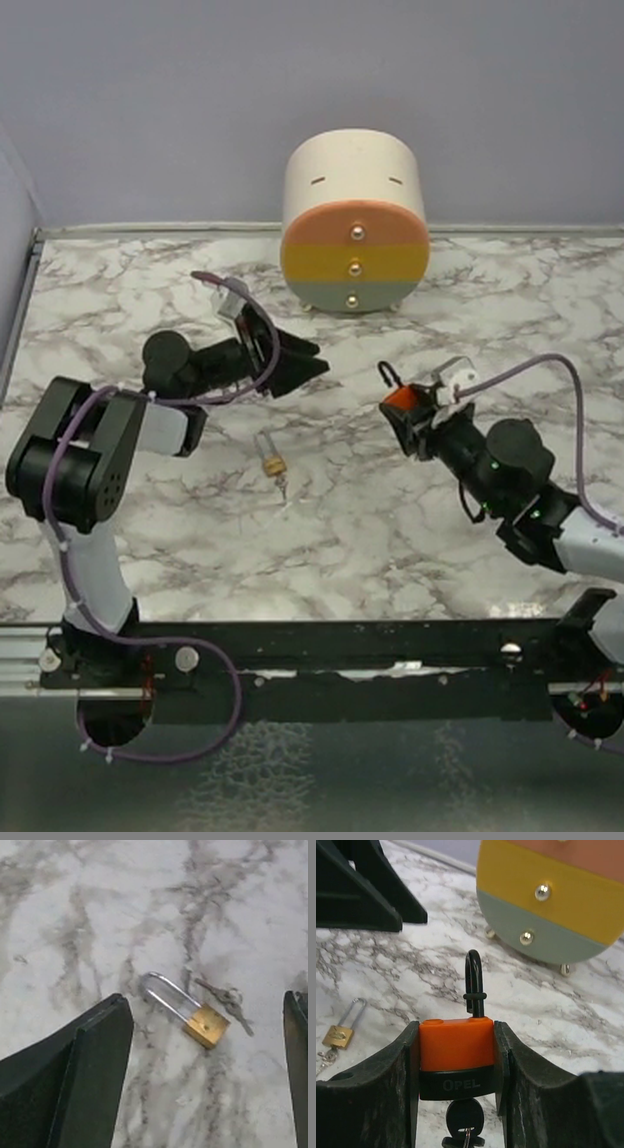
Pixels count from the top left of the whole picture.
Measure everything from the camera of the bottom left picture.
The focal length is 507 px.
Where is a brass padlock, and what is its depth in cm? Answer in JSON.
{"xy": [206, 1027], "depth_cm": 36.6}
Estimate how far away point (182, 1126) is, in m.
0.313
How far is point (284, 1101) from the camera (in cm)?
36.6
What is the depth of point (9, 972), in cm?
33.2
